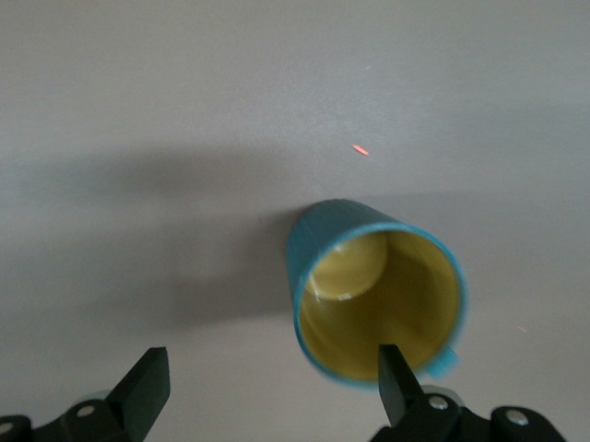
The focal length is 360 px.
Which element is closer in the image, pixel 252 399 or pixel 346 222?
pixel 346 222

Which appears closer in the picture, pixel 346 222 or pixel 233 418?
pixel 346 222

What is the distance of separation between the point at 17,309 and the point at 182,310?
11.1 centimetres

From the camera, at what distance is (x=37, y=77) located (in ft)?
0.71

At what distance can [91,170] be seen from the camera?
229mm

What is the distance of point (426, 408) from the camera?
10.2cm

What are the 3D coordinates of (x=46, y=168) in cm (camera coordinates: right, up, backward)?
(-16.1, 3.4, -22.6)

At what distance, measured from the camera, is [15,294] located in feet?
0.79

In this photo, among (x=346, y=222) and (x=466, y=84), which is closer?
(x=346, y=222)

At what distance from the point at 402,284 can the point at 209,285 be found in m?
0.13

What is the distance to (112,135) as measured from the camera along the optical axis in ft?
0.74

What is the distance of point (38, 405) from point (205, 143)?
22.6 cm

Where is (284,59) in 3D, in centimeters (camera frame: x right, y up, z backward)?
(-0.8, 10.4, -22.6)

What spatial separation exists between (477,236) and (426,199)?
0.05 meters

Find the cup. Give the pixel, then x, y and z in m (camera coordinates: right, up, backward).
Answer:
(378,295), at (0.056, -0.050, -0.246)

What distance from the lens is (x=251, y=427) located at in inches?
10.84

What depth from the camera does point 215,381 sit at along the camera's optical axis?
0.27 meters

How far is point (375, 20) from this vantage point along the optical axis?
0.742 feet
